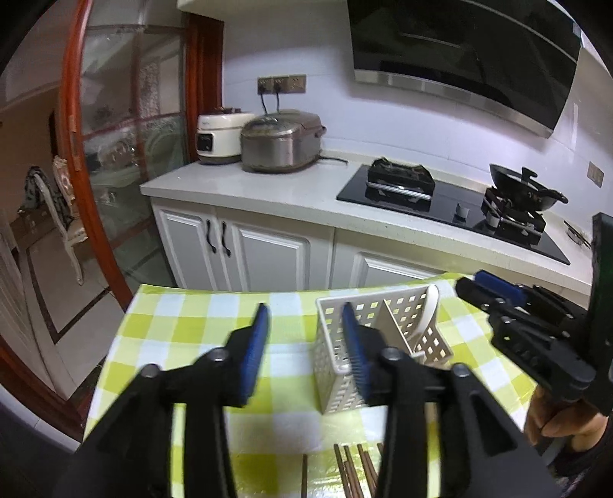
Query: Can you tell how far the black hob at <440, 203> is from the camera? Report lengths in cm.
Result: Its depth is about 61.9 cm.
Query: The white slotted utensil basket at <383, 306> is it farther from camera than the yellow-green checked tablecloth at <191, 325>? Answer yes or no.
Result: No.
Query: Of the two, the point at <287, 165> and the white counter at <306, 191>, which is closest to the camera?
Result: The white counter at <306, 191> is the nearer one.
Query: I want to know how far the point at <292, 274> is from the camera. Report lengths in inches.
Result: It's about 28.6 in away.
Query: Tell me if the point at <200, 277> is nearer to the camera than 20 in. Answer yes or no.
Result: No.
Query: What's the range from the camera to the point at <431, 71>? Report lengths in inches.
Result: About 23.1 in.
